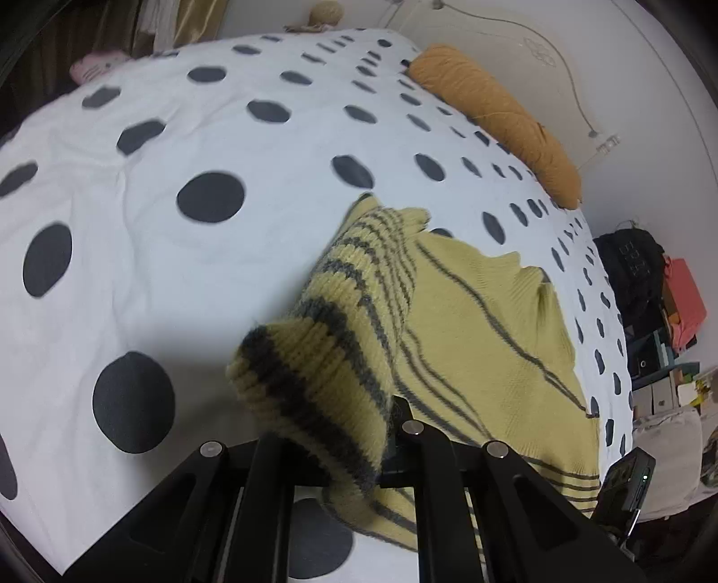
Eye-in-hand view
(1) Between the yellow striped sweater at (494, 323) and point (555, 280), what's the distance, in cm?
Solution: 33.2
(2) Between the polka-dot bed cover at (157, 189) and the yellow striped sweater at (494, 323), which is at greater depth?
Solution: yellow striped sweater
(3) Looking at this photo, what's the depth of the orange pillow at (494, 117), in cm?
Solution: 72.9
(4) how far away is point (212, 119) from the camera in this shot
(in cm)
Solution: 23.9
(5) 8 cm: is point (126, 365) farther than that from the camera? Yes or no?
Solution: Yes
